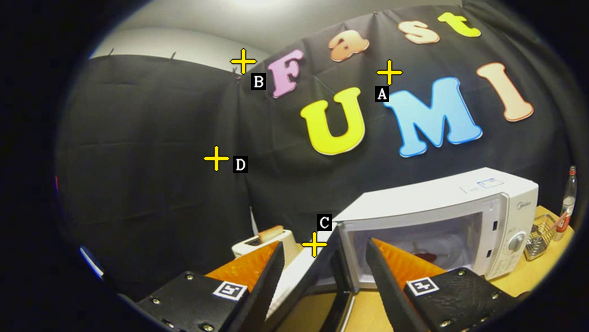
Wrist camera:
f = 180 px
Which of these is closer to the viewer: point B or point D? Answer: Point D.
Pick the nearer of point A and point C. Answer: Point C.
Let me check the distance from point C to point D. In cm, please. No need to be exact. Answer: 88 cm.
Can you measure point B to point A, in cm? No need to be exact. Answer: 186 cm.
